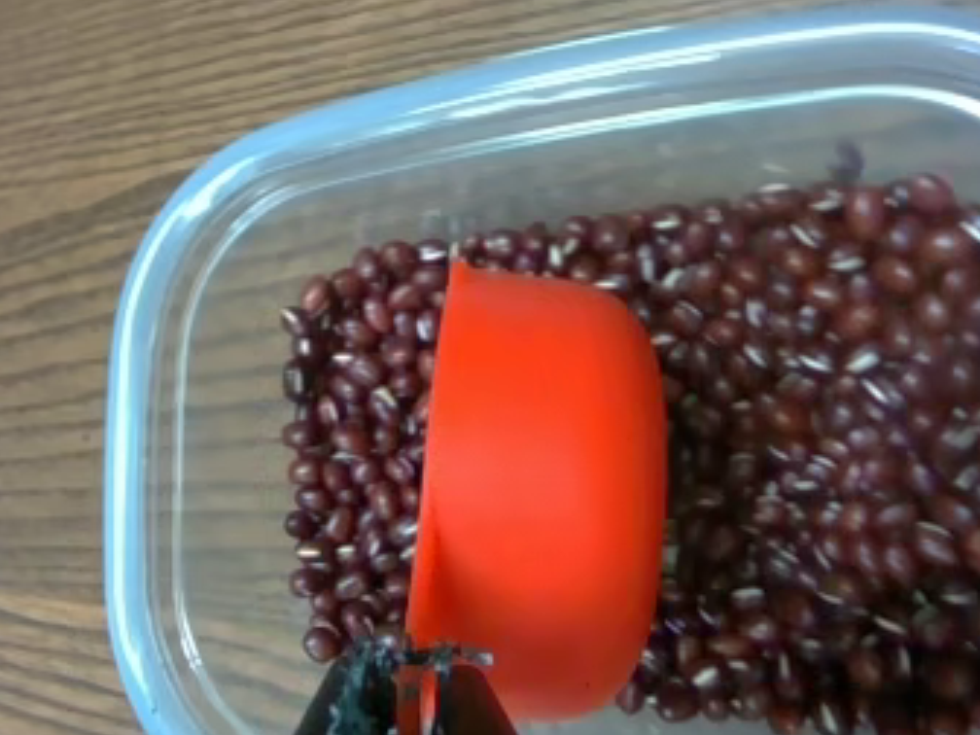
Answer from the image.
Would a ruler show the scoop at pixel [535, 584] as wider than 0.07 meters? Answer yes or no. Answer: no
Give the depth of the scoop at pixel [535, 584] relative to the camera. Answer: 0.120 meters
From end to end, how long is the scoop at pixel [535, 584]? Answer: 0.061 meters
